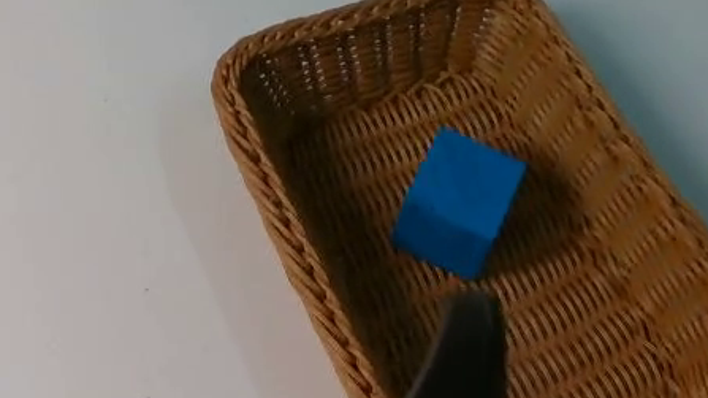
Q: How broad is the blue cube? Tell me briefly.
A: Probably around 0.048 m.
Q: I'd like the real length of the blue cube, please. Answer in a sentence.
A: It's 0.070 m long.
Q: Not the pixel distance, the real one: how far is the basket at (639, 338) from the blue cube at (456, 206)? Tell me briefly.
A: Estimated: 0.128 m.
